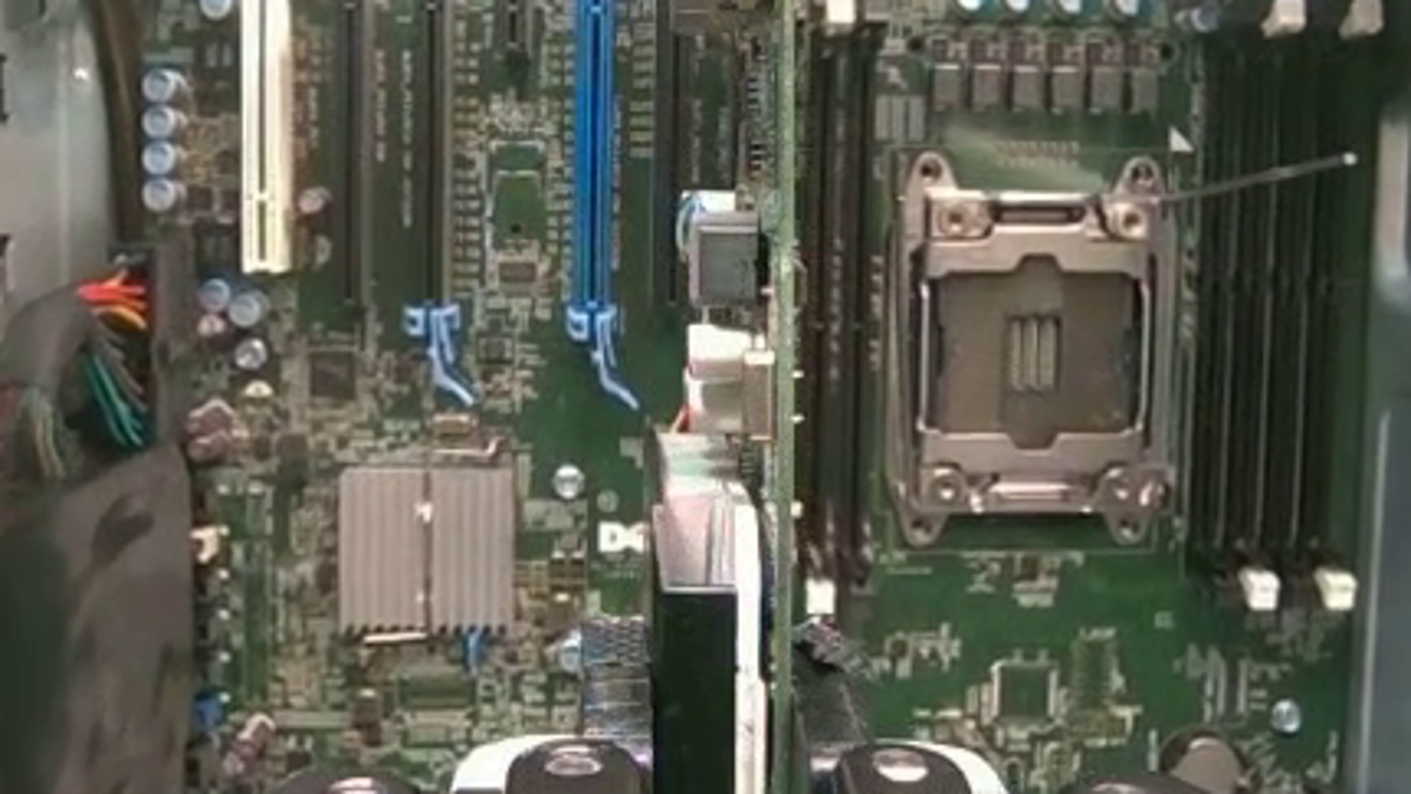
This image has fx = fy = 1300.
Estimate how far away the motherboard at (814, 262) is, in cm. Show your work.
Actual span ≈ 30.4 cm
Endpoints: (194, 251), (1358, 272)
Span in pixels = √((1358 - 194)² + (272 - 251)²) = 1164 px
Depth = focal length × actual span / span in pixels = 1300 × 30.4 / 1164 = 34.0 cm
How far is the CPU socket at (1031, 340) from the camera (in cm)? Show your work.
Actual span ≈ 8.3 cm
Endpoints: (1029, 512), (1034, 193)
Span in pixels = √((1034 - 1029)² + (512 - 193)²) = 319 px
Depth = focal length × actual span / span in pixels = 1300 × 8.3 / 319 = 33.8 cm
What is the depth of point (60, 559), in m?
0.243
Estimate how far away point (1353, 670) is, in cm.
34.7
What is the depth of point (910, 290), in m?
0.335
